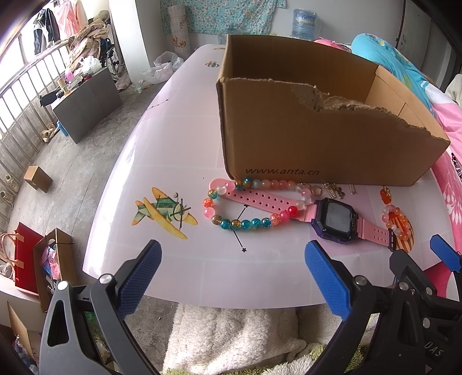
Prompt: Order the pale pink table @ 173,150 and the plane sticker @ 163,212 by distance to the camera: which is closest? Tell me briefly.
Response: The plane sticker is nearer.

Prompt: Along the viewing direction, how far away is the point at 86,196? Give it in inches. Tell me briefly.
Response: 28.5 inches.

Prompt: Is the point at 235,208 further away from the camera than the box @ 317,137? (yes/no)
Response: Yes.

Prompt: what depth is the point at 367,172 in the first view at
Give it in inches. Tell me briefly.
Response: It's about 6.0 inches away.

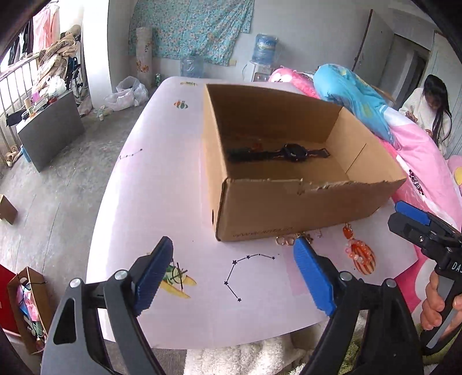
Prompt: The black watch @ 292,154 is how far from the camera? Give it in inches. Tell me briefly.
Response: Approximately 12.2 inches.

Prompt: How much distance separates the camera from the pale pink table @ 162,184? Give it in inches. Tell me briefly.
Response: The depth is 9.5 inches.

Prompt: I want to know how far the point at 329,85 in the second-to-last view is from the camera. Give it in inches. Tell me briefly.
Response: Depth: 10.5 inches.

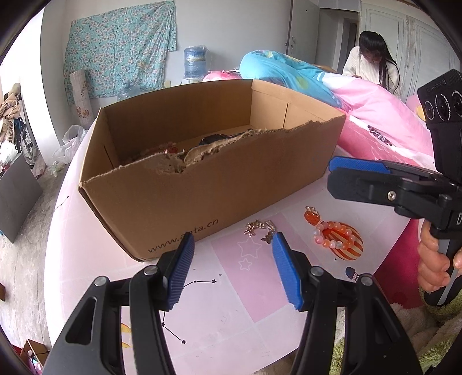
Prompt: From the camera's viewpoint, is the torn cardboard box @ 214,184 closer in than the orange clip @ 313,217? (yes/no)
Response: Yes.

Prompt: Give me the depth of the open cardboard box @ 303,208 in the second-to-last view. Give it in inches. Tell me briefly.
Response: Maybe 6.8 inches.

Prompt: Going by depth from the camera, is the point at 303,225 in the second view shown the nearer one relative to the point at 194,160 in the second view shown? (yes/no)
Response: Yes.

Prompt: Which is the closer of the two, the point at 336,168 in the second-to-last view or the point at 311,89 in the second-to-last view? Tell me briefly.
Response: The point at 336,168 in the second-to-last view is closer.

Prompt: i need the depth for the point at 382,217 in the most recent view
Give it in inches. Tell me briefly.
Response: 8.2 inches from the camera.

